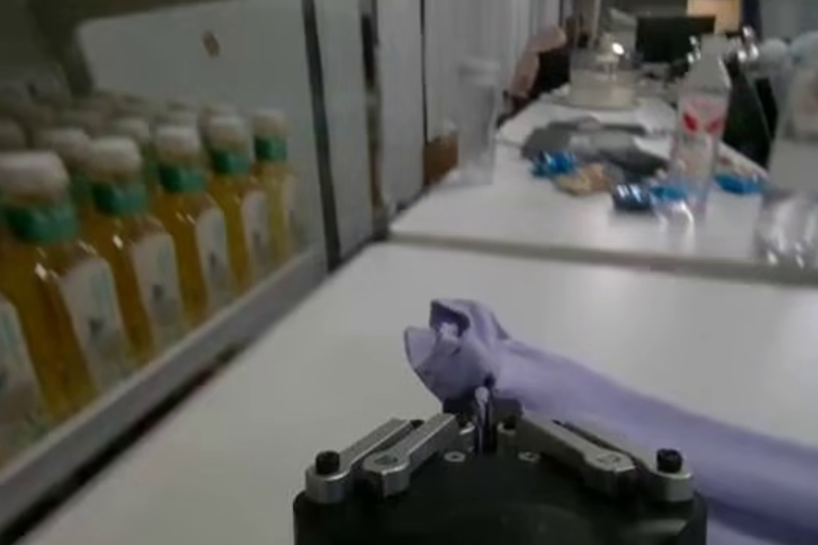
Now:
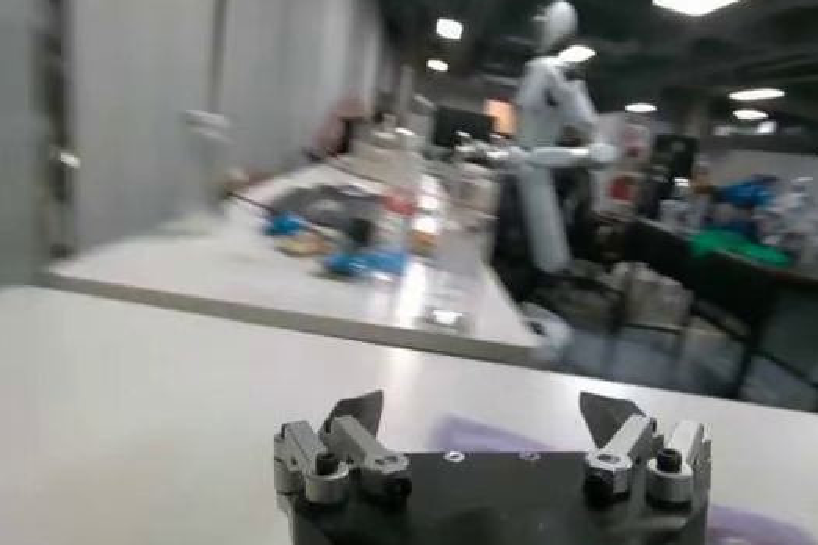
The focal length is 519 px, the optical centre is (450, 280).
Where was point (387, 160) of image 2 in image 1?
[608, 85]
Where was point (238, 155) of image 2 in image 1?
[448, 107]
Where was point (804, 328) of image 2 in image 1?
out of view
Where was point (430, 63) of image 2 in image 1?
out of view
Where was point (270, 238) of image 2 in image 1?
[545, 179]
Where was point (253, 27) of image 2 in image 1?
out of view
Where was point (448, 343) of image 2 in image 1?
[801, 276]
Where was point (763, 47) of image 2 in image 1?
out of view
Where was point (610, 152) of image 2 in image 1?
out of view
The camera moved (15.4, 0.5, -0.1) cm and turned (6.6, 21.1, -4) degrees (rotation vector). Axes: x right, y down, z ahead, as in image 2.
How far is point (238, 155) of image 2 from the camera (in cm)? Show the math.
In image 1: (448, 107)
Lens distortion: small
Without the rotation = (448, 107) rotated by (-6.6, -21.1, 4) degrees = (262, 156)
Shift in x = 262 − 238 = 24 px
Pixels from centre = 262 − 450 = -188 px
Depth = (focal length × move right − pixels from centre × move ahead) / shift = (519 × 15.4 − (-188) × (-0.1)) / 24 = (7992.6 − 18.8) / 24 = 7973.8 / 24 = 332.2 cm
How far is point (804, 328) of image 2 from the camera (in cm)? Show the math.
In image 1: out of view, so can't triangulate
Depth ≈ 243.0 cm
